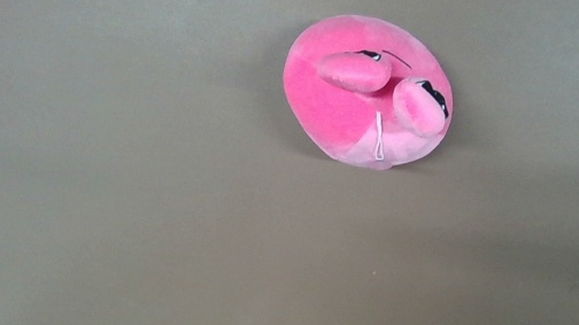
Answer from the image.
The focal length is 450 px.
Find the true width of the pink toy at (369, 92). Roughly 0.156 meters.
